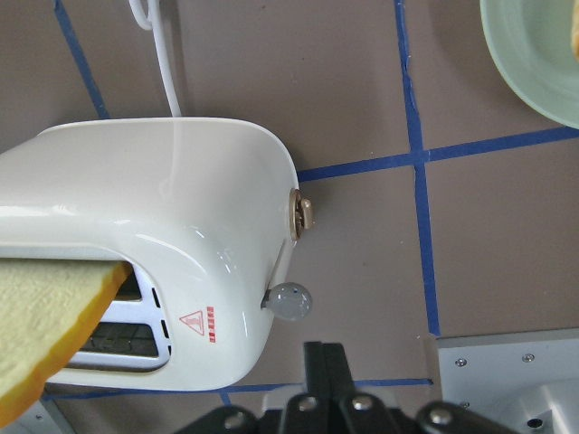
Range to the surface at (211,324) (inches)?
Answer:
8.5in
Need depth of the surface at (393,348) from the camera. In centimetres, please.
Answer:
42.1cm
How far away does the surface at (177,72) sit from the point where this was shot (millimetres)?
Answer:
322mm
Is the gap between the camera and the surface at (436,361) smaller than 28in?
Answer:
yes
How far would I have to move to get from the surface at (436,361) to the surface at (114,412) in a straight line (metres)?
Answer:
0.410m
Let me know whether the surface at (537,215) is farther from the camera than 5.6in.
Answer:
yes
